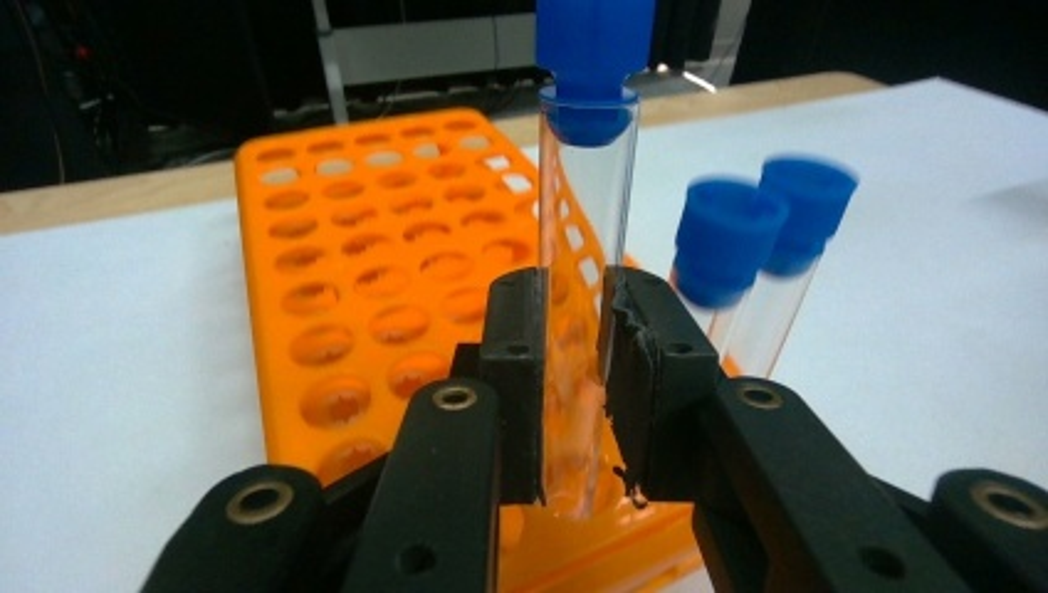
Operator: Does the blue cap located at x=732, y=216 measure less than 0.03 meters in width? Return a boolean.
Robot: True
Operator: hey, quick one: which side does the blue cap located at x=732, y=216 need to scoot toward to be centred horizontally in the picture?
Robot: left
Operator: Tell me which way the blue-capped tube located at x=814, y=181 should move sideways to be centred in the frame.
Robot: left
